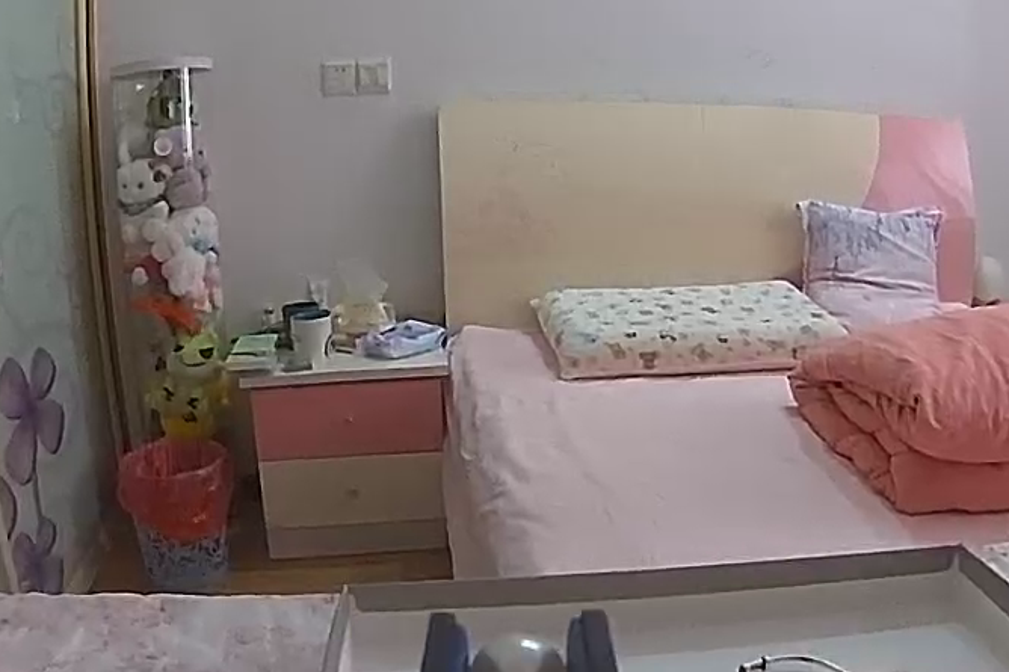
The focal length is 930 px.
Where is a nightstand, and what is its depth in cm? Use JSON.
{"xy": [349, 435], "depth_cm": 205.3}
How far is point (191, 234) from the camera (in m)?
2.048
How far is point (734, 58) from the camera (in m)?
2.277
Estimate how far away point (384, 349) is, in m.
2.106
